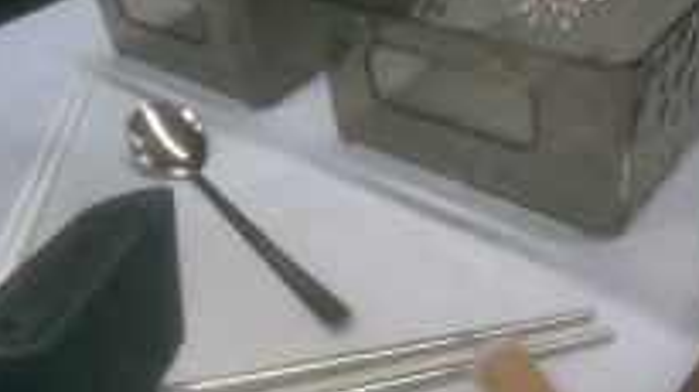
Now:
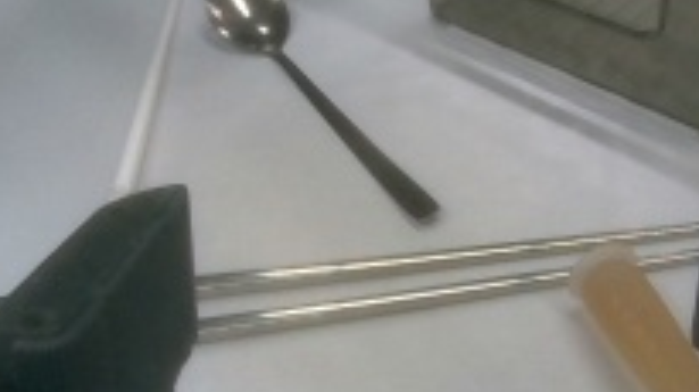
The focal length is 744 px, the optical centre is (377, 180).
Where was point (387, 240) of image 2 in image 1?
[303, 346]
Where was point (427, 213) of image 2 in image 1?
[340, 318]
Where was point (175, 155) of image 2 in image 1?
hidden
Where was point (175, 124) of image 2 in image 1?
hidden
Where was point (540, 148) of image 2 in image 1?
[441, 252]
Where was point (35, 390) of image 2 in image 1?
on the gripper
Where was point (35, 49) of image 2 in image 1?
out of view
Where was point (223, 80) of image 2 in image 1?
hidden
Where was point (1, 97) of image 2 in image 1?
out of view
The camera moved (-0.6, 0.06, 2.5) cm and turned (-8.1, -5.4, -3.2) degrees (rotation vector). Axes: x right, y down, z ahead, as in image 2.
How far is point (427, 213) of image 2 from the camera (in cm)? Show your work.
Same point in image 1: (340, 318)
Lens distortion: small
Corrected for the turn = (340, 318) rotated by (8.1, 5.4, 3.2) degrees = (406, 211)
Disparity in x = 406 - 427 = -21 px
Pixels from centre = 406 - 377 = 29 px
Depth = (focal length × move right - pixels from centre × move ahead) / disparity = (744 × (-0.6) - 29 × 2.5) / (-21) = (-446.4 - 72.5) / (-21) = -518.9 / (-21) = 24.7 cm
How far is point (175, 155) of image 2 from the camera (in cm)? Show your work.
Same point in image 1: hidden, so can't triangulate
Depth by eye ≈ 29.4 cm
